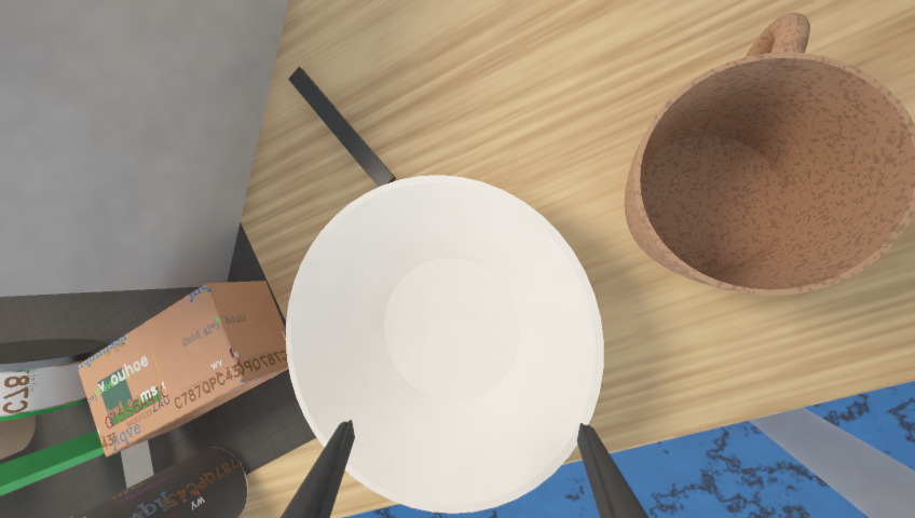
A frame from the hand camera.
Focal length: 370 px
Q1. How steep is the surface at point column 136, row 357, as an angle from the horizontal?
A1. 0°

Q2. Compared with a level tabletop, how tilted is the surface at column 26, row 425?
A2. 83°

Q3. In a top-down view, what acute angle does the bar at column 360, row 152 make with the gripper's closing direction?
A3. 49°

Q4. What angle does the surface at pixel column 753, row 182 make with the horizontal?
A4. 0°

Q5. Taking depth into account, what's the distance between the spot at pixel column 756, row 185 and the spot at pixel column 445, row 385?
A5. 192 millimetres

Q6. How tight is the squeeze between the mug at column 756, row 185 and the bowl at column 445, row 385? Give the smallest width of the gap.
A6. 26 millimetres

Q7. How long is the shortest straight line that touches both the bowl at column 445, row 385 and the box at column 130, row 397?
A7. 26 millimetres

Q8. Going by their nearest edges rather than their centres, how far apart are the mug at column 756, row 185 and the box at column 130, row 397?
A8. 215 millimetres

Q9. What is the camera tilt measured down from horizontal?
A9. 75°

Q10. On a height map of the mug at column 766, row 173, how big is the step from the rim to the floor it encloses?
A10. 60 millimetres

